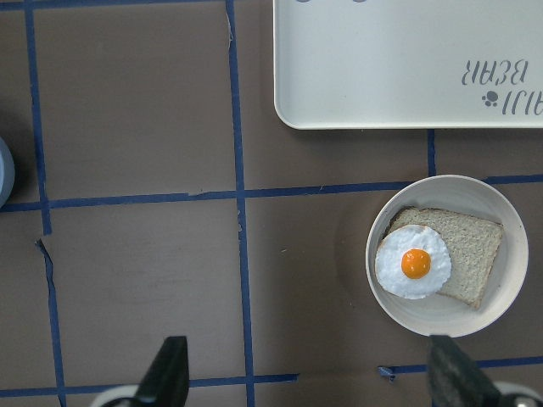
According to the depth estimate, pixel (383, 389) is 0.510 m from the camera.
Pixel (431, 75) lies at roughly 0.485 m from the camera.
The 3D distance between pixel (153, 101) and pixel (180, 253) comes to 0.192 m.
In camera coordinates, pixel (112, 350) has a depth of 0.501 m.
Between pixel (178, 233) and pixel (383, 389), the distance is 0.334 m.
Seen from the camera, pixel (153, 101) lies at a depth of 0.481 m.
